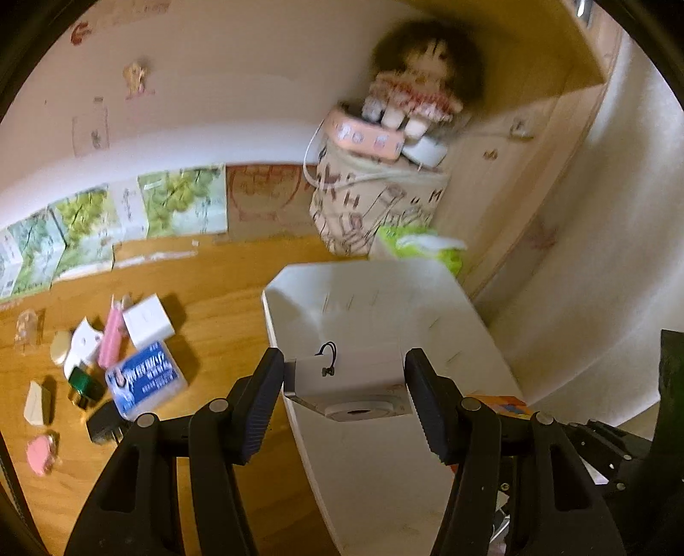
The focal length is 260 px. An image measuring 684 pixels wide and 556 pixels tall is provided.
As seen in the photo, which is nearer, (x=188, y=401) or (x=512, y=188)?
(x=188, y=401)

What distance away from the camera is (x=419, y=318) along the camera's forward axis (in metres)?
0.379

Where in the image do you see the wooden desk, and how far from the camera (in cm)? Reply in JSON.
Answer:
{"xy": [222, 300], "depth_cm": 32.6}

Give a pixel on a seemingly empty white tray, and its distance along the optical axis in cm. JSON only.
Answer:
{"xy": [384, 300], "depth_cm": 37.4}

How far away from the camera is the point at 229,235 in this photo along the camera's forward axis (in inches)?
15.93

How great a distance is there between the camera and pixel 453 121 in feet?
1.068

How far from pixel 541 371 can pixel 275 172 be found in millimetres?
554

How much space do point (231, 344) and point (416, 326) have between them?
25.3 centimetres

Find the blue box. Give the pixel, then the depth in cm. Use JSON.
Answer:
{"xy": [145, 379], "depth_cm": 20.0}

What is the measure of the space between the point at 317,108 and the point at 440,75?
0.655ft

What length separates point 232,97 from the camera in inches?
11.18

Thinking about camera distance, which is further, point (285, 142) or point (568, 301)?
point (285, 142)

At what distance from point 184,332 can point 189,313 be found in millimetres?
29

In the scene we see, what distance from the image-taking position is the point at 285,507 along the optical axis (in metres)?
0.186

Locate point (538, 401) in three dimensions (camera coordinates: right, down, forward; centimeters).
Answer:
(32.5, 19.2, 31.6)

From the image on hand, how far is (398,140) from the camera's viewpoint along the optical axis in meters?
0.333

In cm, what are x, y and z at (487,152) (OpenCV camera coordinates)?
(22.1, -20.5, 32.0)

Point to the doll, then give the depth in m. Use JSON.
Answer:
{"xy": [420, 81], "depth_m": 0.278}

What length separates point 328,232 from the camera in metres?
0.430

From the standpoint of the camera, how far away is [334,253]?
43.2 cm

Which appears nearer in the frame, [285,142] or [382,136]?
[382,136]
